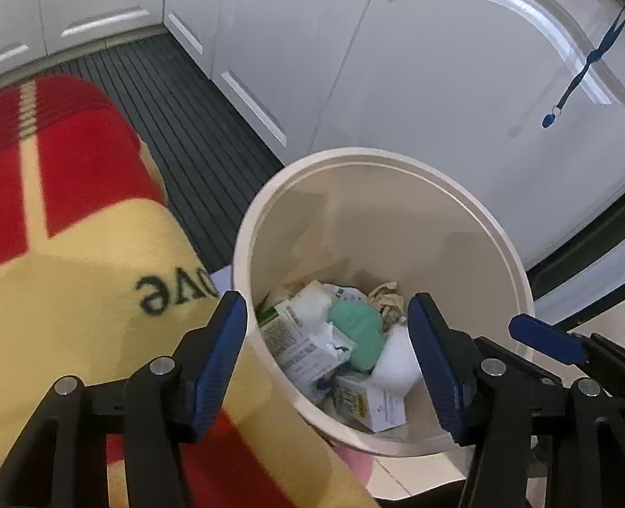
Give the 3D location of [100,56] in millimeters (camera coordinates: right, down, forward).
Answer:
(-770, -671, 903)

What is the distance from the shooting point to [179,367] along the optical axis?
0.081 meters

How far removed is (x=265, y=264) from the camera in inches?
13.05

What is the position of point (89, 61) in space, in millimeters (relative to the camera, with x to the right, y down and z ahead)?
(-793, -642, 879)

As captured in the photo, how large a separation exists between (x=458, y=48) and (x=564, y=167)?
20.2 cm

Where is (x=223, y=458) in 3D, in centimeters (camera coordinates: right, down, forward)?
(-3.3, 7.7, 10.9)

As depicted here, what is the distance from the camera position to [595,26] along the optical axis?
20.7 centimetres

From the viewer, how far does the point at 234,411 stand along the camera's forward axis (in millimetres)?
121

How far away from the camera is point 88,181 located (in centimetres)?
14.6

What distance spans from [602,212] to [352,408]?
37.5 centimetres

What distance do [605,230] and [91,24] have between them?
1452 millimetres

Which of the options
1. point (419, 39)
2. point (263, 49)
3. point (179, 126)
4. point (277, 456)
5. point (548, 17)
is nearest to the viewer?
point (277, 456)

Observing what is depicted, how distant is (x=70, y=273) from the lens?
12.3 cm

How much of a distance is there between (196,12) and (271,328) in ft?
3.080

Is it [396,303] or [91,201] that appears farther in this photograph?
[396,303]

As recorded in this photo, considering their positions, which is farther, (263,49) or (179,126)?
(179,126)

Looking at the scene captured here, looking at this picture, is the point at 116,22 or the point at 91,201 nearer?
the point at 91,201

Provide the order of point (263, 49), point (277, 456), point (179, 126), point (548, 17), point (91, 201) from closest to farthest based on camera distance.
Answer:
point (277, 456) < point (91, 201) < point (548, 17) < point (263, 49) < point (179, 126)

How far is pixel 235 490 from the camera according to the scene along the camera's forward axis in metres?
0.104

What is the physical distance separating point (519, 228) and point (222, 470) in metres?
0.457

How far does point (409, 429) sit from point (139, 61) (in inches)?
48.79

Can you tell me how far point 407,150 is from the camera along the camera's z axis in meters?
0.507

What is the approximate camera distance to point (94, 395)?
0.072 meters
